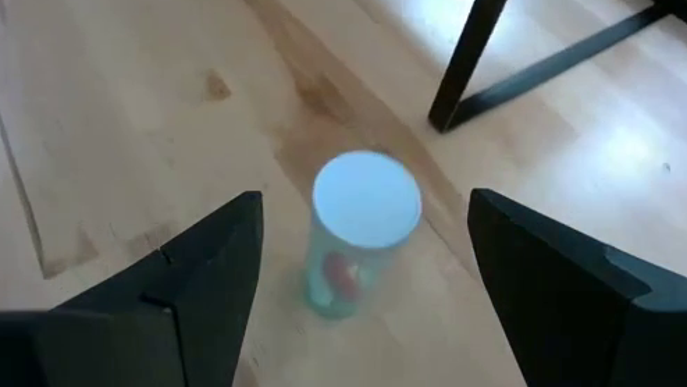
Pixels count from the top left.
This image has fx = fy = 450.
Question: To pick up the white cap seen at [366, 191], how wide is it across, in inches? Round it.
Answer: around 1in

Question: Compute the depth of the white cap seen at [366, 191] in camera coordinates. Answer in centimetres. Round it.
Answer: around 11cm

